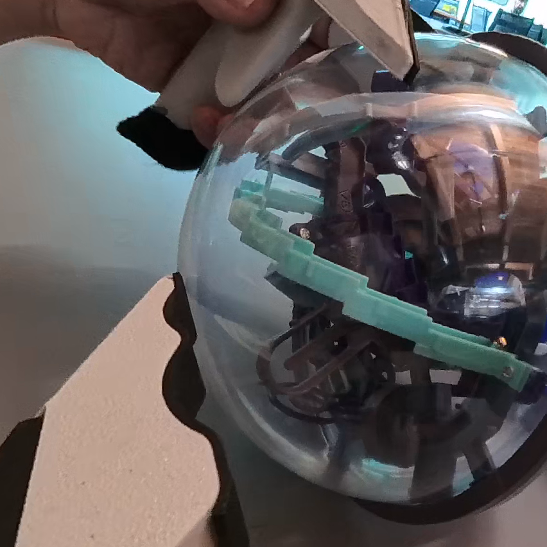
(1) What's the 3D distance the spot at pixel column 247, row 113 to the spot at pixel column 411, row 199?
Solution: 56 millimeters.
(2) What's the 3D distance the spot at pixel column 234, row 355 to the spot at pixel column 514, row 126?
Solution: 94 millimeters.
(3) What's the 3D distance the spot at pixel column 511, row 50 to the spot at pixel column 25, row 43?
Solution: 637 millimeters.
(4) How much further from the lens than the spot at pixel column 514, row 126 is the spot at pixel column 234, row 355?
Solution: 22 millimeters.
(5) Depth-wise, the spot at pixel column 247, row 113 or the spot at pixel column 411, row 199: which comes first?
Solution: The spot at pixel column 411, row 199.
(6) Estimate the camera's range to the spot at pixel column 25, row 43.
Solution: 665 millimeters.
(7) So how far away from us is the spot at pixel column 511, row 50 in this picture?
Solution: 138 millimeters.
